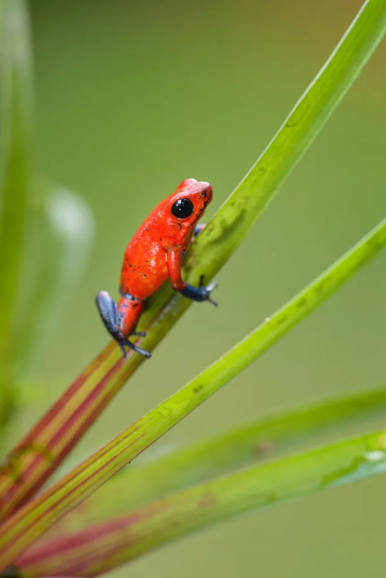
In the real world, the longest dimension of the red poison dart frog is about 2.5 cm.
